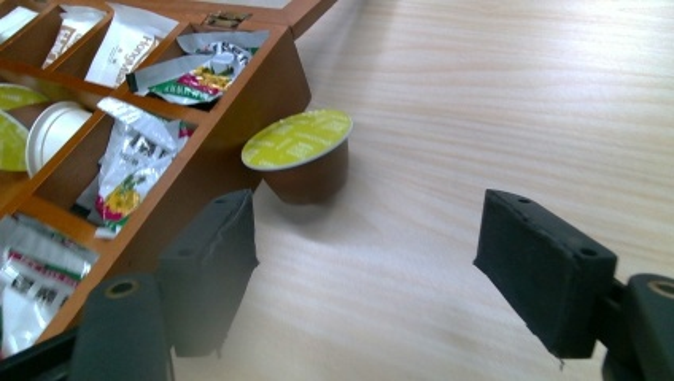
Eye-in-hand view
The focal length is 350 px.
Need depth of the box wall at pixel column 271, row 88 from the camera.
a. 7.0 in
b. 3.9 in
a

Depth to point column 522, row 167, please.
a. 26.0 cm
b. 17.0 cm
b

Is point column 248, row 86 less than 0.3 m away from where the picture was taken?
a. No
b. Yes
b

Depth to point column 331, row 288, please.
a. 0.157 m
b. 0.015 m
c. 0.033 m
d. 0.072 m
a

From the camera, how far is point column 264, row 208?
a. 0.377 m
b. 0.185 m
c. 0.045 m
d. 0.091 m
b

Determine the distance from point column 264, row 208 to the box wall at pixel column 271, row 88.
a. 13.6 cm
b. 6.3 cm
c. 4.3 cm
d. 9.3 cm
b

